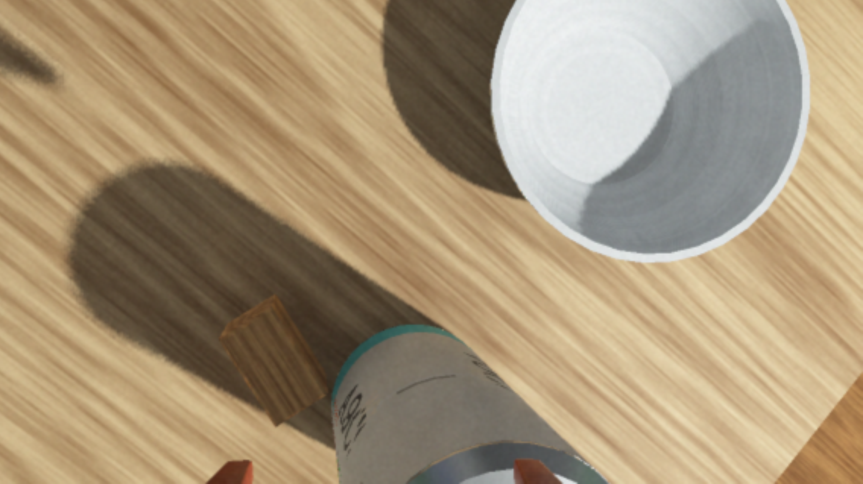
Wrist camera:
The up/down move of the end effector in its own frame that lines it up with the bowl seen at (651, 94) is 4.8cm up.
The lateral offset of the bowl seen at (651, 94) from the gripper fingertips is 11.4cm right.
The forward distance from the fingertips along the approach axis to the block seen at (274, 360) is 10.8cm.
In this image, the block seen at (274, 360) sits on the gripper's left.
The along-axis distance from the fingertips to the can seen at (438, 416) works out to 4.7cm.
